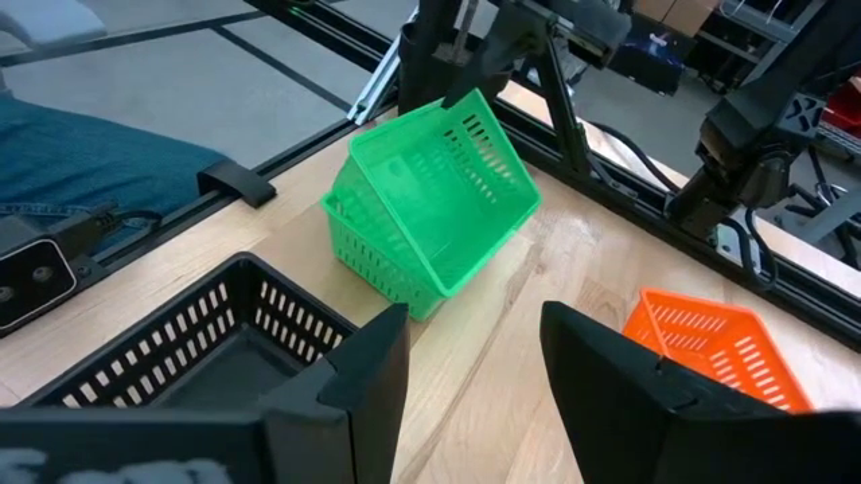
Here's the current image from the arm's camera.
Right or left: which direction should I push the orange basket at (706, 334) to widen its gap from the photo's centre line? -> right
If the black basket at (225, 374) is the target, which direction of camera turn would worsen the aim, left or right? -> right
